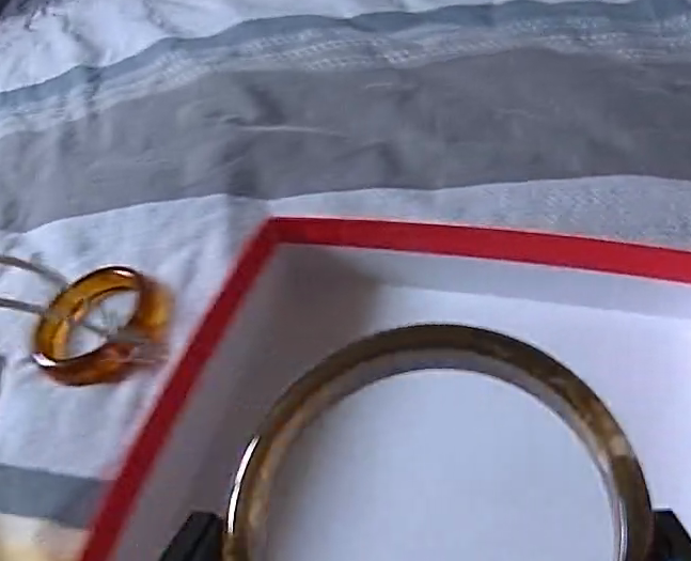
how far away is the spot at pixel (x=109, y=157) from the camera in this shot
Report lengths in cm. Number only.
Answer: 46.6
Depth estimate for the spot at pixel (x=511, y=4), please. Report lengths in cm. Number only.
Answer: 50.4
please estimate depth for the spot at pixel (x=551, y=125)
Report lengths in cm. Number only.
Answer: 36.7
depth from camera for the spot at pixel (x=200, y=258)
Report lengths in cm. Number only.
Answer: 35.2
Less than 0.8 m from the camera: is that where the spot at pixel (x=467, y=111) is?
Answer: yes
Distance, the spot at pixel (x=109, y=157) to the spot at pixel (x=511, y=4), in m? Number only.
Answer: 0.342
